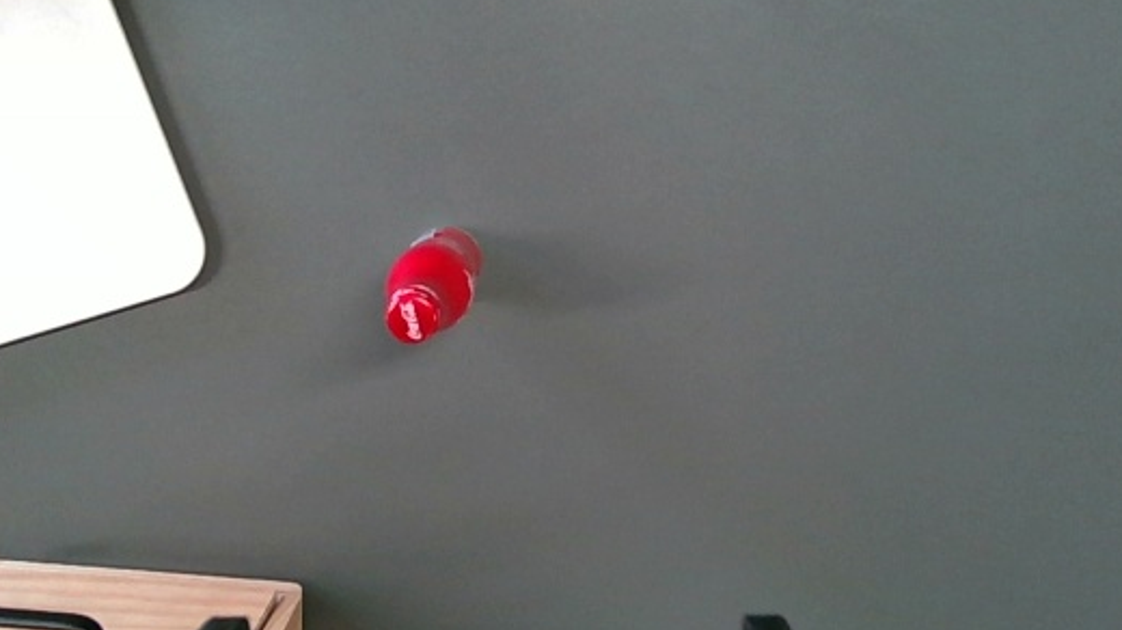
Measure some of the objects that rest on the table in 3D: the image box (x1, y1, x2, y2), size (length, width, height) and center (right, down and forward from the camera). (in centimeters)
- red bottle: [386, 227, 481, 343], [5.2, 4.8, 13.9], [-7.8, -2.4, 52.7] cm

